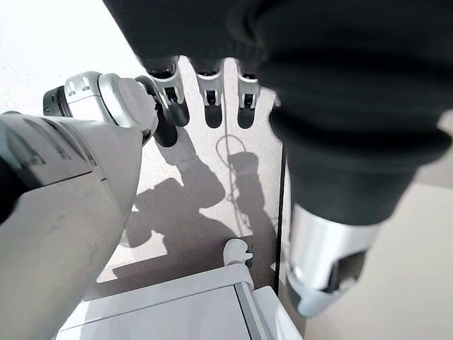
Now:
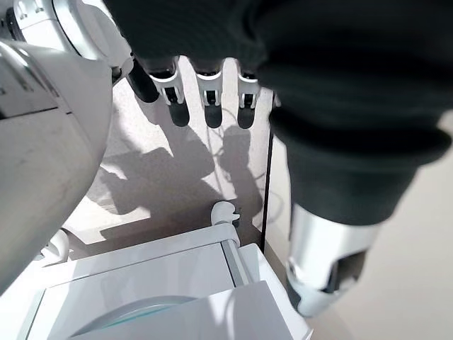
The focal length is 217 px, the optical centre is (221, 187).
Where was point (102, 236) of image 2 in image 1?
[115, 274]
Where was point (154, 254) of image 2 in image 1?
[166, 297]
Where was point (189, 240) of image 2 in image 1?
[201, 281]
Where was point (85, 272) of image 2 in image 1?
[97, 315]
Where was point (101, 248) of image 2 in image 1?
[113, 288]
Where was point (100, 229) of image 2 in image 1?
[112, 267]
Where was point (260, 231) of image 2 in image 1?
[273, 271]
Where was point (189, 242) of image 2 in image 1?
[201, 284]
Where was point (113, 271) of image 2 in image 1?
[124, 315]
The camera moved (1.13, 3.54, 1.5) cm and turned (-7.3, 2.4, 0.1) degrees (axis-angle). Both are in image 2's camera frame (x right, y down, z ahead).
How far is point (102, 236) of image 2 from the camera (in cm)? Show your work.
In image 1: (115, 274)
Lens distortion: small
With the camera's turn undone = (115, 274) rotated by (7.3, -2.4, -0.1) degrees = (108, 245)
Disparity in y = 245 - 236 = 9 px, too small to triangulate
Depth by eye ≈ 79.2 cm
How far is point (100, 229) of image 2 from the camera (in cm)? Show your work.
In image 1: (112, 267)
Lens distortion: small
With the camera's turn undone = (112, 267) rotated by (7.3, -2.4, -0.1) degrees = (105, 238)
Disparity in y = 238 - 229 = 9 px, too small to triangulate
Depth by eye ≈ 78.1 cm
